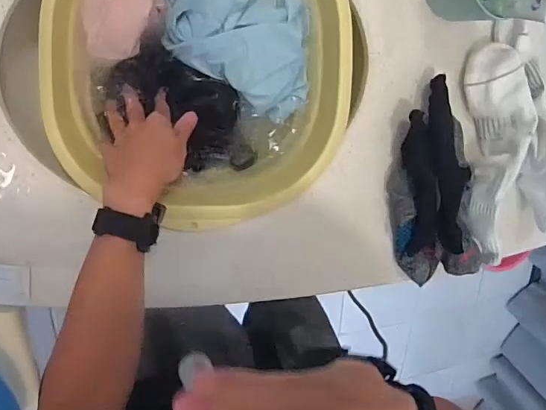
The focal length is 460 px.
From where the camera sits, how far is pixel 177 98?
1.674 ft

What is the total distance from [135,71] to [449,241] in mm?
428

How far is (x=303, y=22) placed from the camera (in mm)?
499

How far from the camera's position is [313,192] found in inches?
20.64

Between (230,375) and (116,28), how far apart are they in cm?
42.0

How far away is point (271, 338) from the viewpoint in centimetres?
66.8

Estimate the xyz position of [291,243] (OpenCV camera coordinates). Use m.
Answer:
(0.023, 0.045, 0.537)

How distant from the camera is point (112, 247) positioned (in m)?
0.39

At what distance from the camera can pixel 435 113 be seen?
49.6 cm

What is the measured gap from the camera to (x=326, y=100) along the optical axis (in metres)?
0.53

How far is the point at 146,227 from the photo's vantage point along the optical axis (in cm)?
39.6

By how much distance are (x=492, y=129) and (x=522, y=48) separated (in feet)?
0.35

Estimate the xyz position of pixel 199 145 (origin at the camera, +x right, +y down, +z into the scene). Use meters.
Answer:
(-0.086, -0.070, 0.526)

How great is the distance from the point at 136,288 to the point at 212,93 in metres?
0.24

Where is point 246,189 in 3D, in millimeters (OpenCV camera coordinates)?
(-30, -17, 521)

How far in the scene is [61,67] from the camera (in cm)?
43.8
